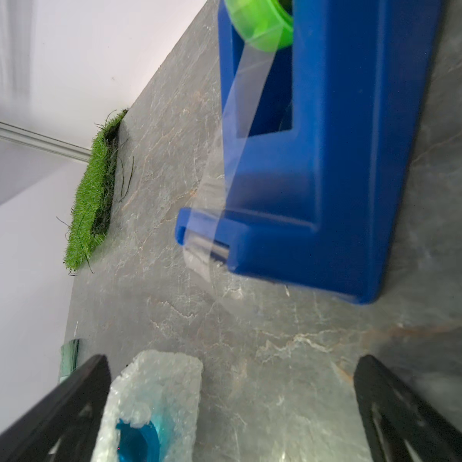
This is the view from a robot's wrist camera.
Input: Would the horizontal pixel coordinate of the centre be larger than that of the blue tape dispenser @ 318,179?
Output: no
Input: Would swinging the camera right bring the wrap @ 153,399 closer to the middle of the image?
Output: no
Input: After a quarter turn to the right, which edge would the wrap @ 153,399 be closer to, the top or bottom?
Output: top
